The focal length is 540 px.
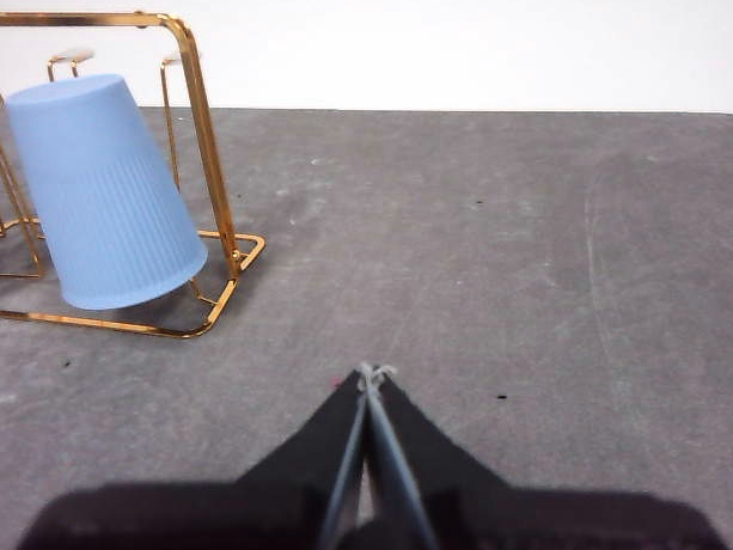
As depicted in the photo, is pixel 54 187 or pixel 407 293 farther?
pixel 407 293

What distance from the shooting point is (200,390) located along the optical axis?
296 mm

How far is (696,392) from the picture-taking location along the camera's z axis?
0.286 m

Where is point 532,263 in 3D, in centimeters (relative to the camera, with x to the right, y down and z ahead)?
(12.3, -0.8, 39.6)

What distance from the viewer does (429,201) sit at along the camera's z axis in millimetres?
490

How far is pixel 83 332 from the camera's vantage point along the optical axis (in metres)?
0.340

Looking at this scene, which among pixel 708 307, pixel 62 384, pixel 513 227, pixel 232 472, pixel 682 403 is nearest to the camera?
pixel 232 472

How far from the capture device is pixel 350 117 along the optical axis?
703 mm

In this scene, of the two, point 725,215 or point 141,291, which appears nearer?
point 141,291

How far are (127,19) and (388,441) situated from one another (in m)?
0.289

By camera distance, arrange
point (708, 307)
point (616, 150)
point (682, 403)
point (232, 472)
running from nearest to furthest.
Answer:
point (232, 472), point (682, 403), point (708, 307), point (616, 150)

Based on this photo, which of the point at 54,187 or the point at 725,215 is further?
the point at 725,215

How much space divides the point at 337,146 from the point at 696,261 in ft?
1.236

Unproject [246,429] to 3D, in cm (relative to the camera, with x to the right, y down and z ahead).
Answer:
(-6.0, 7.8, 27.3)

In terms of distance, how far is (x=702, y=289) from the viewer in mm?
363

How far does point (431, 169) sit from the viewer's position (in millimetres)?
553

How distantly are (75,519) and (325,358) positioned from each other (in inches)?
10.45

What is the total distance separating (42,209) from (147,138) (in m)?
0.063

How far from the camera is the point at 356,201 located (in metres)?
0.494

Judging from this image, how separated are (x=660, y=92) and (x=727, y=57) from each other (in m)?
0.082

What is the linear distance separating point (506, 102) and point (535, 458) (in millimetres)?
568

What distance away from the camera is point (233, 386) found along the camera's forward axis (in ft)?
0.980

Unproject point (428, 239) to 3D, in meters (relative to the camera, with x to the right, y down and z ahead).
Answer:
(0.050, -0.028, 0.430)
